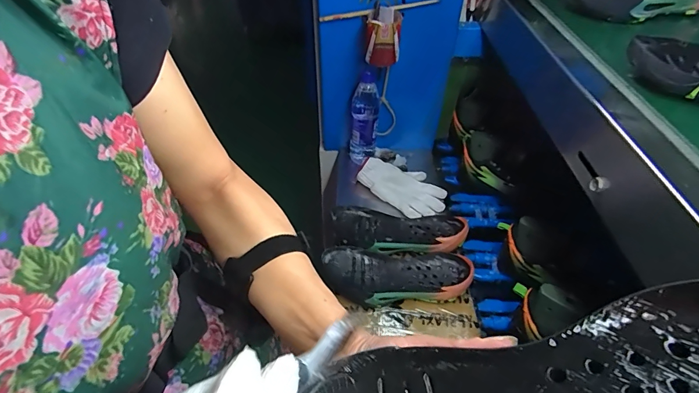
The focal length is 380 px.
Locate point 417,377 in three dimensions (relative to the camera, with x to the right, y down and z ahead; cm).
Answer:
(4.3, 11.4, 24.0)

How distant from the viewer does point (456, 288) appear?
2.102 ft

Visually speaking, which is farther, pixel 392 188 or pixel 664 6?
pixel 392 188

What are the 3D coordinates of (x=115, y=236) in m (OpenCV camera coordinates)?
(-0.125, 0.021, 0.197)

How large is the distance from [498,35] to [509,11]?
0.05 metres

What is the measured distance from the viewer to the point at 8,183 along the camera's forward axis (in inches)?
5.76

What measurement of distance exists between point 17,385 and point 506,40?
73.2 cm

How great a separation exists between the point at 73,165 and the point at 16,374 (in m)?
0.10

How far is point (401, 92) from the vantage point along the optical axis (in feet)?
3.18

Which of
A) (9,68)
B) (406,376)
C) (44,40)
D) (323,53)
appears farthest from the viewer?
(323,53)

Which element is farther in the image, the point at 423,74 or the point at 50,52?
the point at 423,74

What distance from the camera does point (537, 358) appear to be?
20.8 cm

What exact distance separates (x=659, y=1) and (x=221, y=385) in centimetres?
75.5

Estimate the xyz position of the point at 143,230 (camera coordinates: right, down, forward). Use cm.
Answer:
(-12.3, 2.0, 21.9)

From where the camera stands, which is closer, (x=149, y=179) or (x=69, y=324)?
(x=69, y=324)

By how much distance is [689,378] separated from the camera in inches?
6.91

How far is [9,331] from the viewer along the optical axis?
0.503 ft

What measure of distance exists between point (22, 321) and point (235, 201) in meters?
0.21

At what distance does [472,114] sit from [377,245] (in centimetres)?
48.8

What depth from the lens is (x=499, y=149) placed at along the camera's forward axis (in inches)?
33.21

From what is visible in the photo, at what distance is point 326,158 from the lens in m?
0.99

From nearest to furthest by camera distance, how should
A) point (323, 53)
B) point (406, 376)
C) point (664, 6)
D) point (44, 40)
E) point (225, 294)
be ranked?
point (44, 40) < point (406, 376) < point (225, 294) < point (664, 6) < point (323, 53)

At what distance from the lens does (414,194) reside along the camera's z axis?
83.2cm
